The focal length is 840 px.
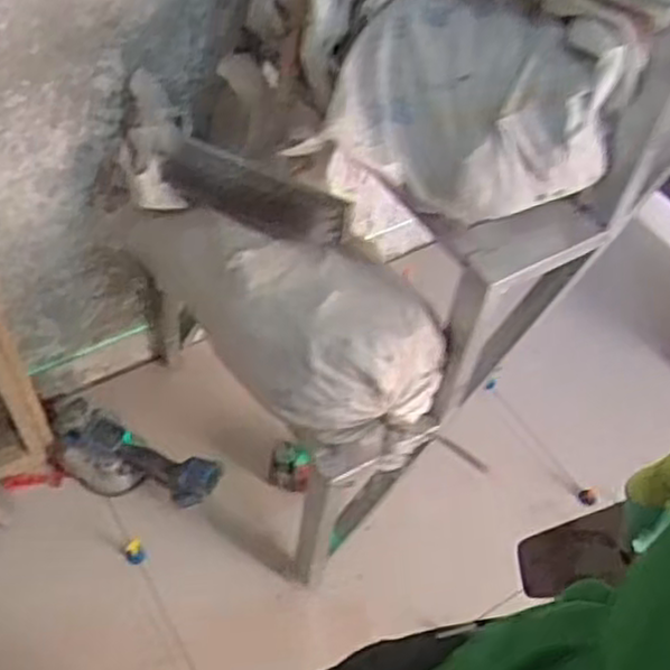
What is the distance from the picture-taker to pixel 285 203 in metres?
1.067

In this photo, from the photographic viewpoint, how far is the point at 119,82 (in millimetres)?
1169

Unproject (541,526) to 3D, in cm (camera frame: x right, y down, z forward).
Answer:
(36.3, 33.6, 148.1)

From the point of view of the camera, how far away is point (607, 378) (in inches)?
87.44

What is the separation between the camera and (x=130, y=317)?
1.535m

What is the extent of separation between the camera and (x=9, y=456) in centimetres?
145.8

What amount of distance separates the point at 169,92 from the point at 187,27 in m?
0.103

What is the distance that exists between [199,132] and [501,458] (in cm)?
75.7

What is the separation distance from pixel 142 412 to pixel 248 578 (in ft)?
1.449

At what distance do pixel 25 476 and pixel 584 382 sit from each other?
141.8cm

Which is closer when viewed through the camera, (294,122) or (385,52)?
(385,52)

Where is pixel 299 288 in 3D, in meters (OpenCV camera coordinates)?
(-0.044, -0.058, 1.050)

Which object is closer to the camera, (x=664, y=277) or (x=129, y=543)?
(x=129, y=543)

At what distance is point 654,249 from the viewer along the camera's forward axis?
6.685 feet

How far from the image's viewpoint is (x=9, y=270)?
4.392 feet

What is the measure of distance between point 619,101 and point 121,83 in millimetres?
666

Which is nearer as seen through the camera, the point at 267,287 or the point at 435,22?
the point at 435,22

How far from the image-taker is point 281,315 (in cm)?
104.7

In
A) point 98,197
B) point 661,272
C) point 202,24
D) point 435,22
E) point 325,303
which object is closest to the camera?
point 435,22

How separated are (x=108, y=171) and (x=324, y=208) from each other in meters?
0.404

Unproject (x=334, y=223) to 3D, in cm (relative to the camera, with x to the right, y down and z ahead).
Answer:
(-0.1, -14.0, 106.0)

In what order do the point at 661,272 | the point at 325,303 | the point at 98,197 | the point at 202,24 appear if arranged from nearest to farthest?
1. the point at 325,303
2. the point at 202,24
3. the point at 98,197
4. the point at 661,272

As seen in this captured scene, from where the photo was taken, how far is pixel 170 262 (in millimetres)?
1243
